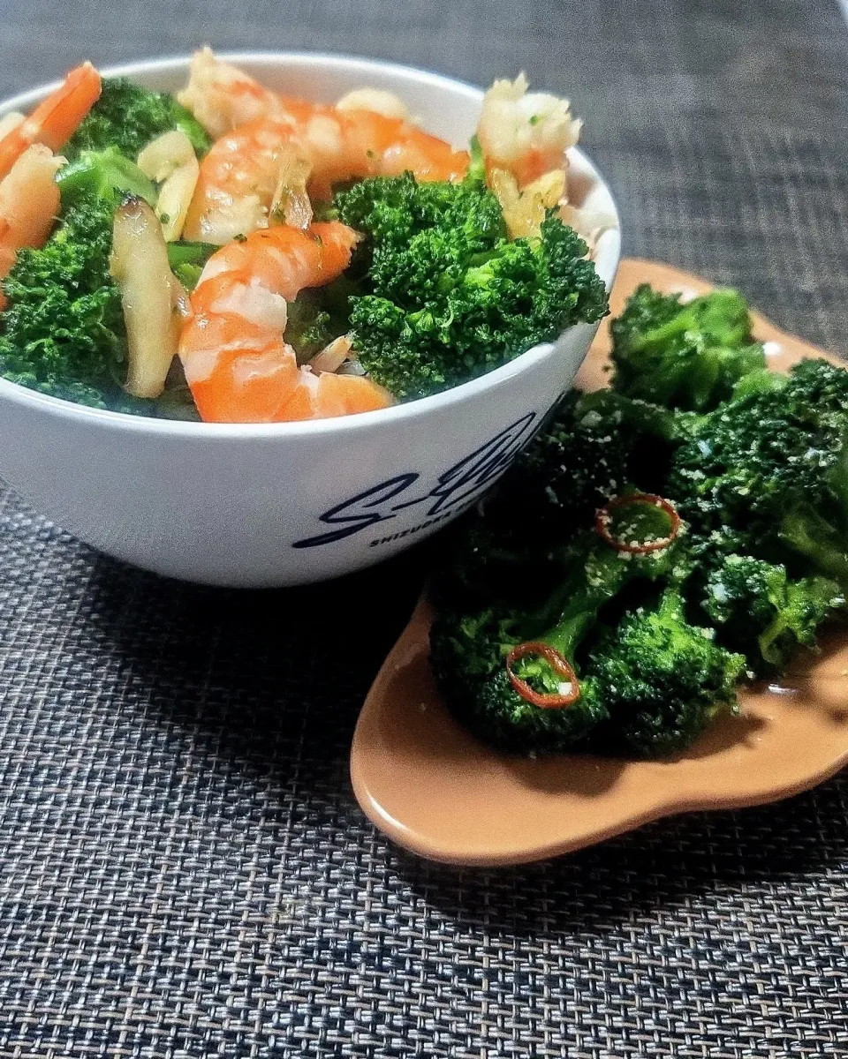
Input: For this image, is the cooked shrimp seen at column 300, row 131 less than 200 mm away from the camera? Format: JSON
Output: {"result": false}
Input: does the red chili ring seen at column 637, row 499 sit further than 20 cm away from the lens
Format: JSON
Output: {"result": true}
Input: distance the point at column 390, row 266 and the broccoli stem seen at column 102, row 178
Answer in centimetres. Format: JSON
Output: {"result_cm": 5.5}
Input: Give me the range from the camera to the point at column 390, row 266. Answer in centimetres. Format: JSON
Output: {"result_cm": 25.5}
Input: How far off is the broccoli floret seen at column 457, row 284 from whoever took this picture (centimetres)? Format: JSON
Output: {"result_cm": 25.3}
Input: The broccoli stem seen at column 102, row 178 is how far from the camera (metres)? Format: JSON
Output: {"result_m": 0.263}
